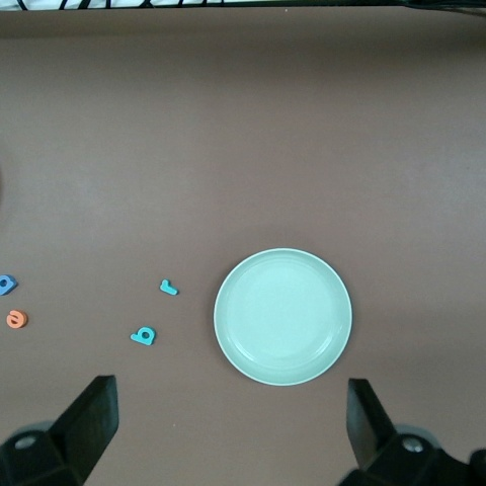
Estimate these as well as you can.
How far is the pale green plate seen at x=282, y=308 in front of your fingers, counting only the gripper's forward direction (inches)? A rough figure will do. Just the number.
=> 16
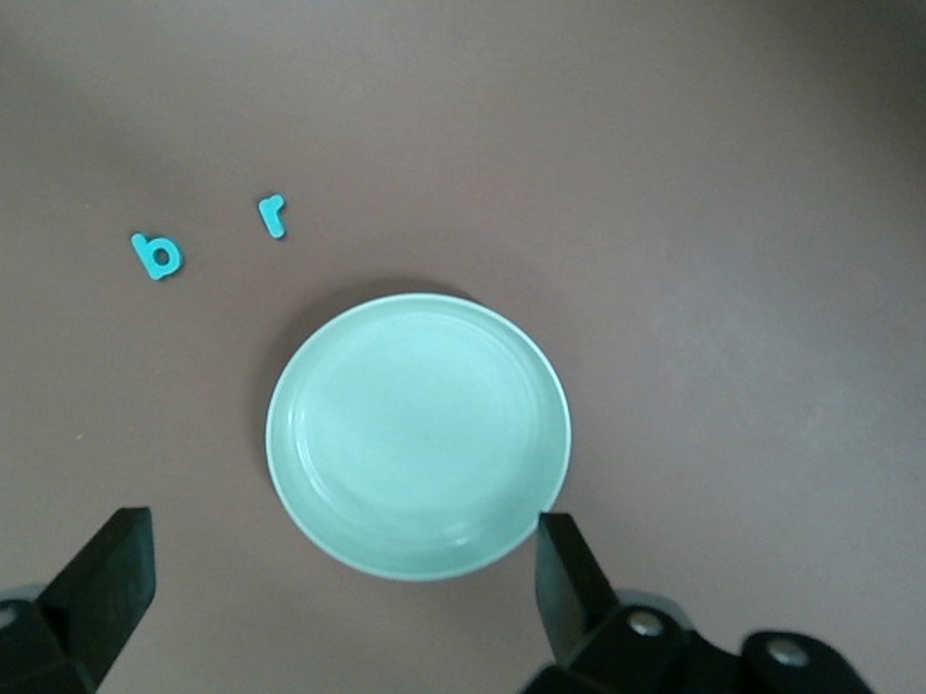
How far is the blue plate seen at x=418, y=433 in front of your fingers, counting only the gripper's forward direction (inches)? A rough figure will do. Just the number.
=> 11
